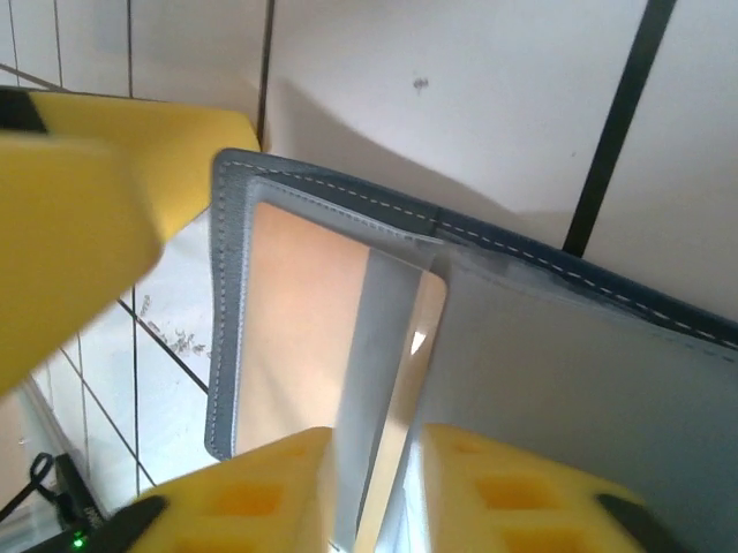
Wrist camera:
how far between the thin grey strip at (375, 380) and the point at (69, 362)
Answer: 0.346 m
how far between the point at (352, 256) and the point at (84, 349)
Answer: 0.300 m
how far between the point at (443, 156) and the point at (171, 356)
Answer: 0.173 m
